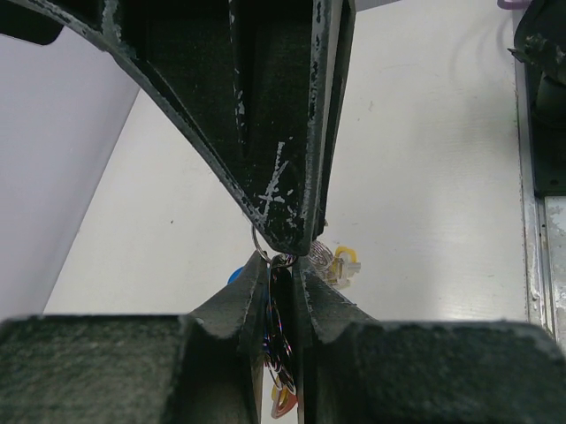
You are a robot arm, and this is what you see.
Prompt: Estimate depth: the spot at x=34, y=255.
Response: Approx. 24.2 in

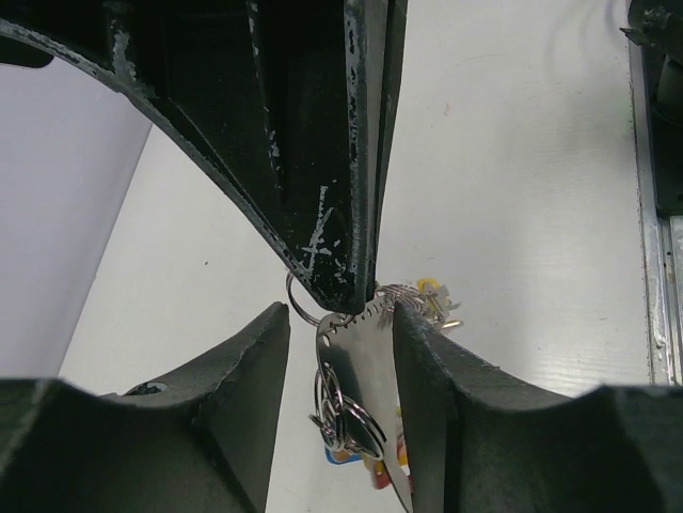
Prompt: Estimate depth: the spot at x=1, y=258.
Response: Approx. 22.4 in

